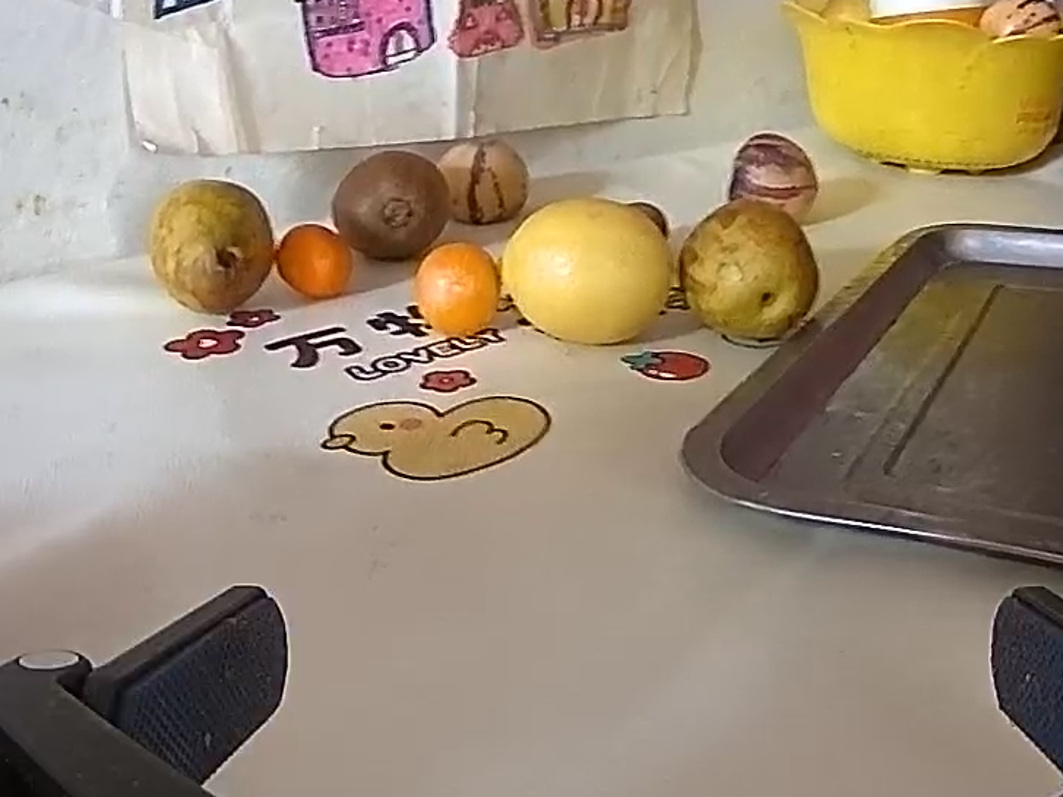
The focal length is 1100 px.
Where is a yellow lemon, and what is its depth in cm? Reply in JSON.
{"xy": [587, 271], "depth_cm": 38.3}
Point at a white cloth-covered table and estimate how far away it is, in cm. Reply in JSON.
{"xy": [481, 644], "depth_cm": 23.8}
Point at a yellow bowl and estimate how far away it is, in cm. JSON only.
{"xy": [935, 95], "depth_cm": 62.3}
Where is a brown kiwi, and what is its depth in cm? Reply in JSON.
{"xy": [389, 205], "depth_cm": 47.3}
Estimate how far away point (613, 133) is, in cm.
67.2
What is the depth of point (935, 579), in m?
0.261
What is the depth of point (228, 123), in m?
0.492
